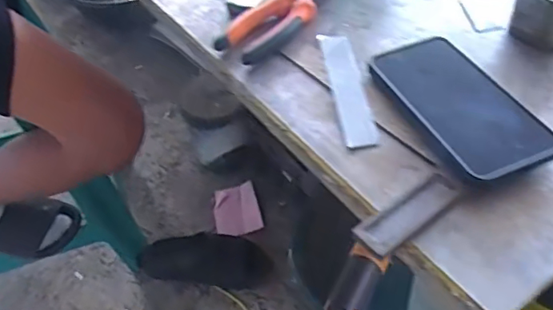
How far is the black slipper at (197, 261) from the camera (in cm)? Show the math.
Edges: (141, 250), (272, 269)
True size parallel to the image plane ≈ 30.1 cm
Size in the image = √((272 − 141)² + (269 − 250)²) = 132 px
Focal length ≈ 540 px
Depth = focal length × true size ÷ size in the image = 540 × 30.1 ÷ 132 = 123.1 cm
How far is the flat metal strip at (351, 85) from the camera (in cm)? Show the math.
Edges: (332, 36), (364, 148)
True size parallel to the image plane ≈ 10.0 cm
Size in the image = √((364 − 332)² + (148 − 36)²) = 116 px
Depth = focal length × true size ÷ size in the image = 540 × 10.0 ÷ 116 = 46.6 cm
